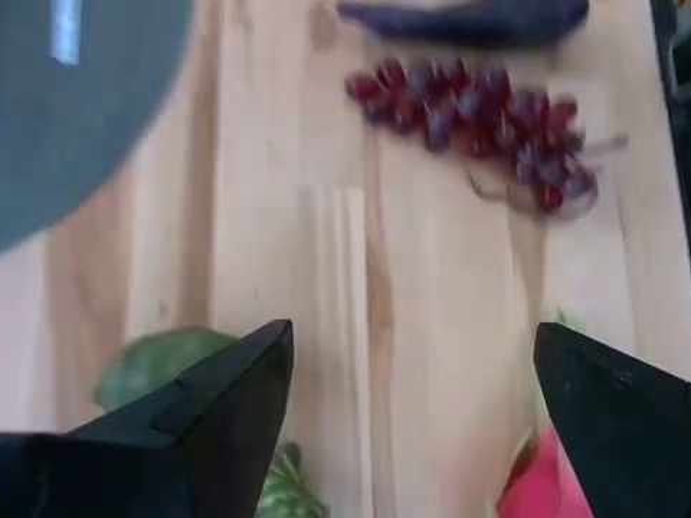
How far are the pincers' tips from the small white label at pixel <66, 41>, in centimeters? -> 28.9
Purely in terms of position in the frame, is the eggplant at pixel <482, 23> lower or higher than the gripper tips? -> Higher
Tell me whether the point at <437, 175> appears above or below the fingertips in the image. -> Above
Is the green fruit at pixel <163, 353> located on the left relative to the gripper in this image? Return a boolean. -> True
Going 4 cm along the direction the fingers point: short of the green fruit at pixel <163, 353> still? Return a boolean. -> True
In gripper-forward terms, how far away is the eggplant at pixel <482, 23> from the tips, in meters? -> 0.223
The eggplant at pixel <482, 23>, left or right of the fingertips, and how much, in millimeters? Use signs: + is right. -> 52
